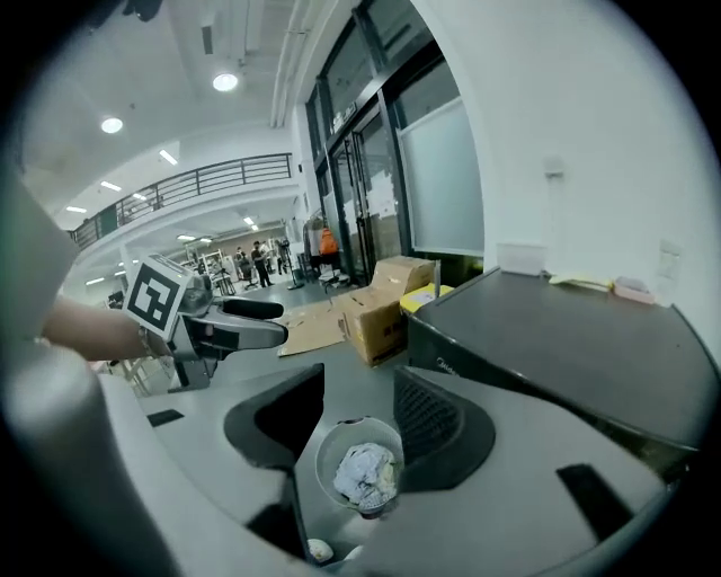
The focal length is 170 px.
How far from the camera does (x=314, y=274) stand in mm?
4201

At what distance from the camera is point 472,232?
1134 millimetres

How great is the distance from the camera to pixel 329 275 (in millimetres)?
3424

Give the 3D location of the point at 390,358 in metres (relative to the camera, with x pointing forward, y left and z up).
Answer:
(1.311, -0.251, -0.596)

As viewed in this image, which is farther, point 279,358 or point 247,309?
point 279,358

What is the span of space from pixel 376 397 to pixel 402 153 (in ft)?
6.92

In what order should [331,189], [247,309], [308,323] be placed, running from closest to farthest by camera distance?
[247,309]
[308,323]
[331,189]

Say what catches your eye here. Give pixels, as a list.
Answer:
- basket (362,467)

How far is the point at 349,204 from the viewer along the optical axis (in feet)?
8.55

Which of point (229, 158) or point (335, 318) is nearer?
point (335, 318)

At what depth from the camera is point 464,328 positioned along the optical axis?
0.746 ft

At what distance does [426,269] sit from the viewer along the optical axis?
1.28 metres

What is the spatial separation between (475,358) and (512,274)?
374 mm

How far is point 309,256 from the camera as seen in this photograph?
358.9cm

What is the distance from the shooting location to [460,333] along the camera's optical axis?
0.22 m

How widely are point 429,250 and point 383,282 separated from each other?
57.8 cm

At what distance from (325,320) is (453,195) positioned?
74.58 inches

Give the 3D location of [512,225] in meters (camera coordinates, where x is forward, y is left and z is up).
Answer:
(0.640, -0.742, 0.290)
